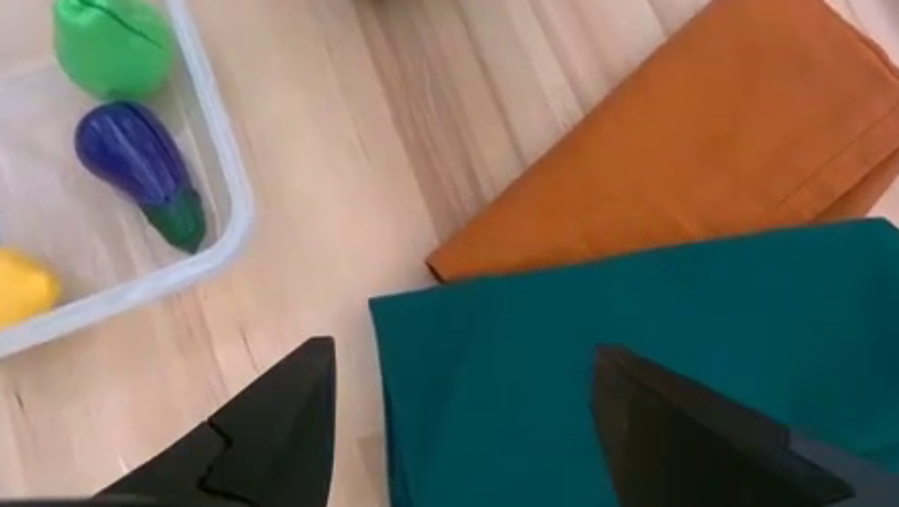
<question>For a two-finger grasp, how wide is the purple eggplant at pixel (127, 149)?</question>
<answer>2.8 centimeters.</answer>
<question>Please report the distance between the lens and the orange cloth at pixel (759, 131).</question>
<answer>30.8 centimeters.</answer>
<question>If you stretched a string from the purple eggplant at pixel (127, 149) straight to the orange cloth at pixel (759, 131), how long would it be?</question>
<answer>28.5 centimeters.</answer>
